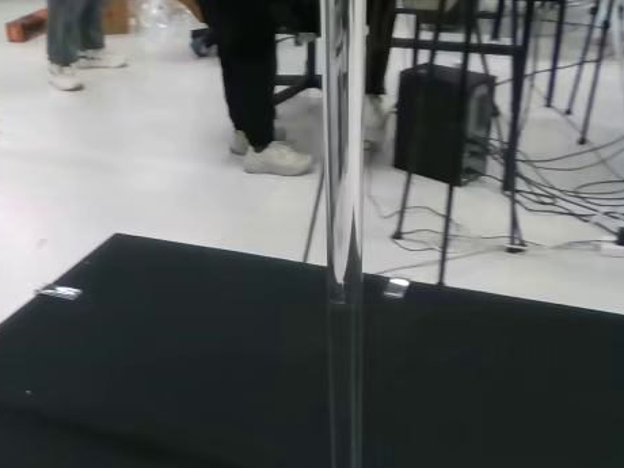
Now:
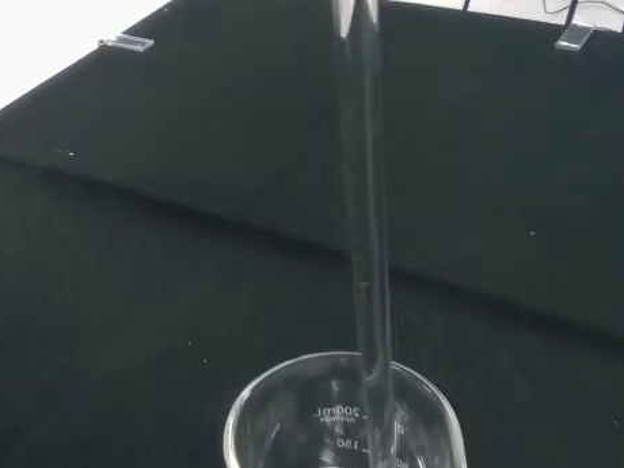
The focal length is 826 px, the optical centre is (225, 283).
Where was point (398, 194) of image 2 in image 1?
[285, 418]
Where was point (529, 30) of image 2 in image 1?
[366, 282]
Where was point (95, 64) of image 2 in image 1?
[36, 312]
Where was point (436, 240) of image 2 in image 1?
[316, 454]
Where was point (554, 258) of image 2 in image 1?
[397, 464]
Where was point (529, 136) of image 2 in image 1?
[373, 369]
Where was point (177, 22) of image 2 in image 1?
[98, 274]
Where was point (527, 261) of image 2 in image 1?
[379, 467]
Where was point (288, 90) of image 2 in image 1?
[194, 333]
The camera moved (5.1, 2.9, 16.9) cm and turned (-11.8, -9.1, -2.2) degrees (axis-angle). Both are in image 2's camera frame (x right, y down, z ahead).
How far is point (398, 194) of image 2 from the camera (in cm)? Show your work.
In image 1: (285, 418)
Lens distortion: small
With the camera's turn undone = (285, 418) rotated by (11.8, 9.1, 2.2) degrees = (416, 252)
Shift in y = 252 − 194 = 58 px
Pixels from centre = 252 − 283 = -31 px
Depth = (focal length × move down − pixels from centre × move ahead) ÷ shift = (826 × 2.9 − (-31) × 16.9) ÷ 58 = (2395.4 − (-523.9)) ÷ 58 = 2919.3 ÷ 58 = 50.3 cm
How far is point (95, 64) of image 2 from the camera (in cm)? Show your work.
In image 1: (36, 312)
Lens distortion: small
With the camera's turn undone = (36, 312) rotated by (11.8, 9.1, 2.2) degrees = (171, 137)
Shift in x = 171 − 95 = 76 px
Pixels from centre = 171 − 225 = -54 px
Depth = (focal length × move right − pixels from centre × move ahead) ÷ shift = (826 × 5.1 − (-54) × 16.9) ÷ 76 = (4212.6 − (-912.6)) ÷ 76 = 5125.2 ÷ 76 = 67.4 cm
